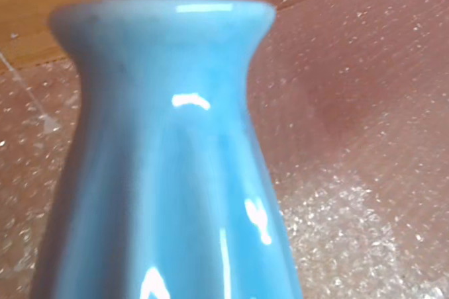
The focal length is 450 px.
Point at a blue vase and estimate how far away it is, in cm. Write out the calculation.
Location: (169, 208)
Edge pixels: (38, 259), (293, 259)
Apparent size = 293 - 38 = 255 px
Real size ≈ 4.5 cm
Depth = focal length × real size / apparent size = 450 × 4.5 / 255 = 7.9 cm
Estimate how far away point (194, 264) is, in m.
0.07
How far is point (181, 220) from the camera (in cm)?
7.2
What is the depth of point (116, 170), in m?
0.07
